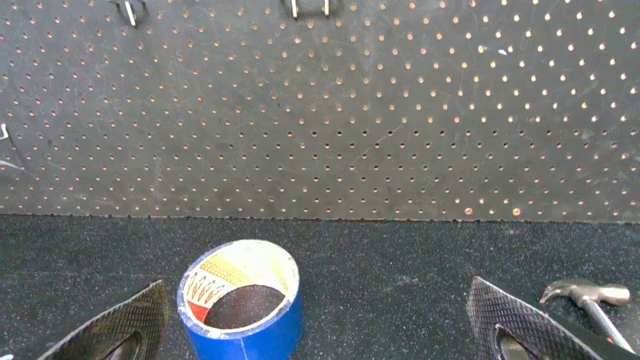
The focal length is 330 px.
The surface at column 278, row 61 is 17.3 cm above the tabletop.
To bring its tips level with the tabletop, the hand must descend 15.6 cm.
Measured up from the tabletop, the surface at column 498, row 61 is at 16.8 cm.
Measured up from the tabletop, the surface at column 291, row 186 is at 4.3 cm.
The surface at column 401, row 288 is 0.0 cm above the tabletop.
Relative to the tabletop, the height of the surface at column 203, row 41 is 19.3 cm.
